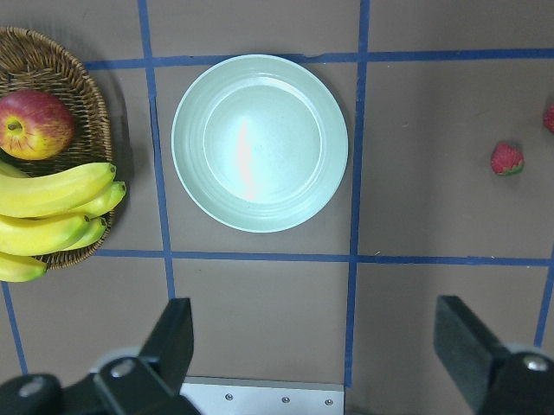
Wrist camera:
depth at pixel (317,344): 54.7 cm
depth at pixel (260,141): 46.8 cm
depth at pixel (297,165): 47.1 cm
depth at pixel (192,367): 57.8 cm
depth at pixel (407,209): 48.2 cm
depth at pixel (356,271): 51.0 cm
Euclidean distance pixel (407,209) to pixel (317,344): 22.0 cm
